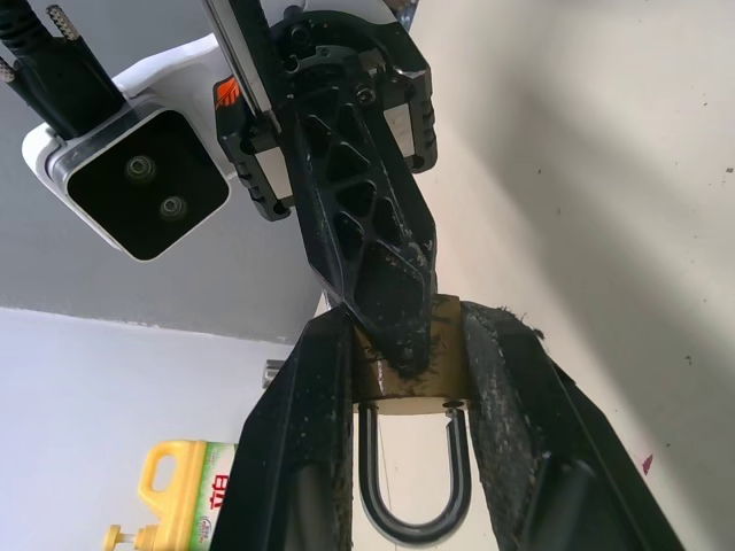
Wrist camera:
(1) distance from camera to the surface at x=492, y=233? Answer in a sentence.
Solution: By my estimate, the surface at x=492, y=233 is 25.2 centimetres from the camera.
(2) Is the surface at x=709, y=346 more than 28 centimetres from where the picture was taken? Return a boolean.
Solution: False
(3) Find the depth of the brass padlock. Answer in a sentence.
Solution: By my estimate, the brass padlock is 8.6 centimetres from the camera.
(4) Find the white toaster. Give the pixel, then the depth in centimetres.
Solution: This image doesn't seem to have a white toaster in it.
